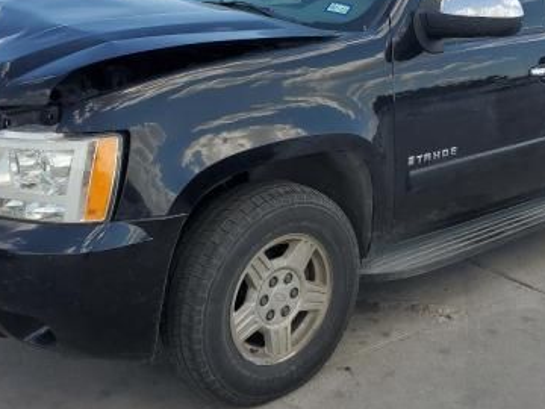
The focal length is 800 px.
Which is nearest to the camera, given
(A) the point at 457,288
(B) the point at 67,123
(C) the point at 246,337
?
(B) the point at 67,123

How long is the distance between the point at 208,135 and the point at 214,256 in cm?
41

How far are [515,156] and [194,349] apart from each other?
6.04 feet

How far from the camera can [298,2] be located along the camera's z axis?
137 inches

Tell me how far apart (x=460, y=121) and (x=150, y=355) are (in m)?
1.62

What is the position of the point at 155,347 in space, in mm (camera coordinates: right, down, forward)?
(-395, 482, 2789)

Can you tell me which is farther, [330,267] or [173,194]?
[330,267]

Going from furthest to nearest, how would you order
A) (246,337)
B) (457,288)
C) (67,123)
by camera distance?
1. (457,288)
2. (246,337)
3. (67,123)

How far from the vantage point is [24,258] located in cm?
249

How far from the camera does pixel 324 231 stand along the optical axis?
3010 mm

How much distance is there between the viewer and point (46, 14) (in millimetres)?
3031

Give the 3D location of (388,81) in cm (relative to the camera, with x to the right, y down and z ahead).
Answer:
(46, -49, 311)

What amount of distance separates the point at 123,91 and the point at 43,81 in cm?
24

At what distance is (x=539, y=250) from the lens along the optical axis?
15.5 ft

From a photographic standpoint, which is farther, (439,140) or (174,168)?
(439,140)

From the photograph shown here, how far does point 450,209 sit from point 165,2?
156cm

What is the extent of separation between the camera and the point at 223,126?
2.67 m

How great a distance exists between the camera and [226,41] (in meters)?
2.78

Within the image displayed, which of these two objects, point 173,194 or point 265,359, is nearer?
point 173,194

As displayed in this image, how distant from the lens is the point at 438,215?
356cm

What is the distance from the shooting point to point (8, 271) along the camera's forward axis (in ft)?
8.23

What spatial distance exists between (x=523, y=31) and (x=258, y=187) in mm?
1659

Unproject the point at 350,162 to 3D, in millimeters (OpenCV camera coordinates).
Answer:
(302, -161, 3085)
